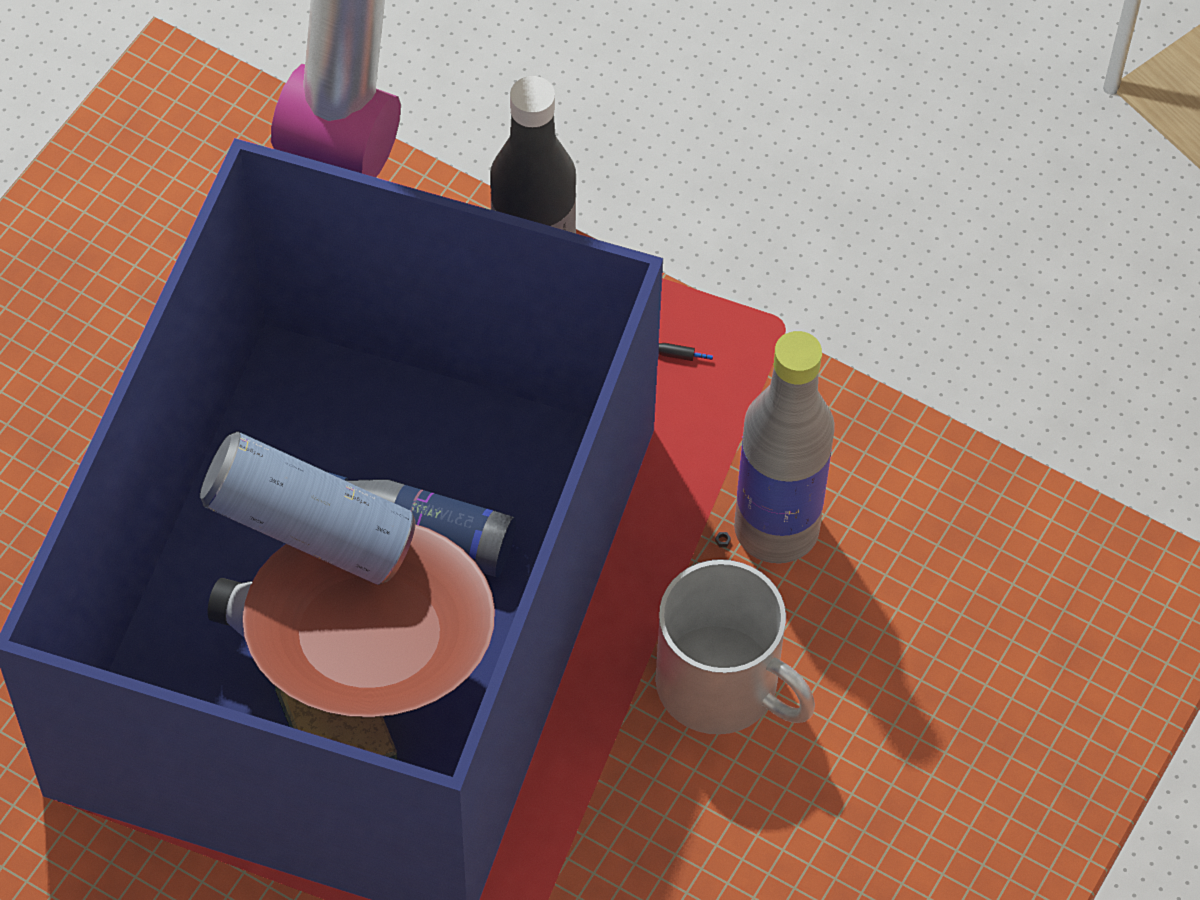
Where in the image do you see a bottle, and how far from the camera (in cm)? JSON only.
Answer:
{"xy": [785, 457], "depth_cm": 212.8}

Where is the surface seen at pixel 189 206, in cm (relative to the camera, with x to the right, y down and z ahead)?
(-30.4, -18.0, 239.6)

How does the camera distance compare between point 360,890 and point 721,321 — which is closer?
point 360,890

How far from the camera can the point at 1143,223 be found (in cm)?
343.1

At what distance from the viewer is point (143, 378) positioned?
82.15 inches

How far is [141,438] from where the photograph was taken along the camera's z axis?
6.955 feet

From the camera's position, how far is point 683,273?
3391 mm

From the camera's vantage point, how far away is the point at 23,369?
7.620 feet

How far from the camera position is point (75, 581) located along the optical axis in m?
2.067

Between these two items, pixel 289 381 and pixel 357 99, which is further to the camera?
pixel 289 381

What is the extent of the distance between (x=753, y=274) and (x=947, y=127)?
0.287 meters

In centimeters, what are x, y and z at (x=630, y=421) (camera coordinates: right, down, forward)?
(2.1, -1.9, 217.7)

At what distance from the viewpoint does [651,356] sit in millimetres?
2187

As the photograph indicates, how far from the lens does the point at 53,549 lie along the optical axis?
6.573ft

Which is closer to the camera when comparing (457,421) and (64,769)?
(64,769)

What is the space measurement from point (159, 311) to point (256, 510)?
14.3cm

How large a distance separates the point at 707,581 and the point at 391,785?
1.027 feet

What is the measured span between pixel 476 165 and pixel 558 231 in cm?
134.8

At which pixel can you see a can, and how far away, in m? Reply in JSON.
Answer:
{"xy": [308, 508], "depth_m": 2.088}
